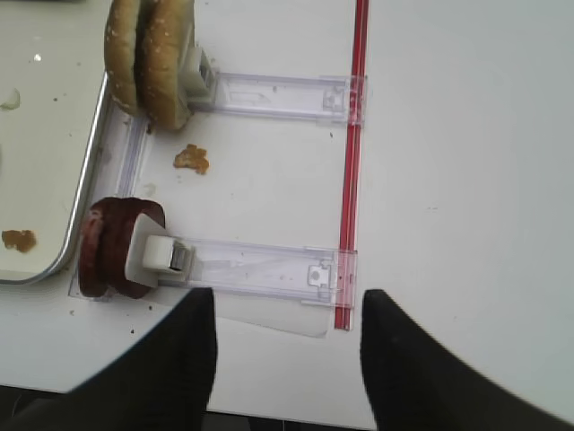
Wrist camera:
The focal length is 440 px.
**For this photo, is the crumb at (190, 159) or the point at (393, 319) closer to the camera?**
The point at (393, 319)

**Tell which is farther away: the point at (358, 400) or the point at (186, 144).**
The point at (186, 144)

**In this picture, how far from the camera is the point at (505, 128), in m?**
Approximately 0.325 m

**Where along the depth axis is the point at (510, 118), counting from the camera, in m?**
Approximately 0.327 m

**From the camera, how far is the point at (76, 206), in m?**
Approximately 0.300 m

**Estimate how far the point at (358, 400) lies from the crumb at (190, 159) in the physical scene. [m]**
Approximately 0.201 m

**Please tell me the depth of the point at (453, 185) as seen from the camera. [m]**
Approximately 0.315 m

